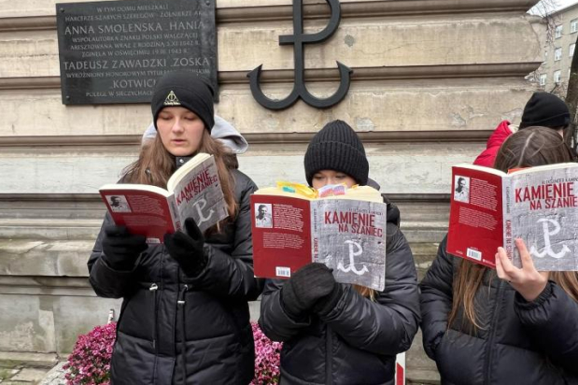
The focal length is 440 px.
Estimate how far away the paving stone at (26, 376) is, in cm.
332.8
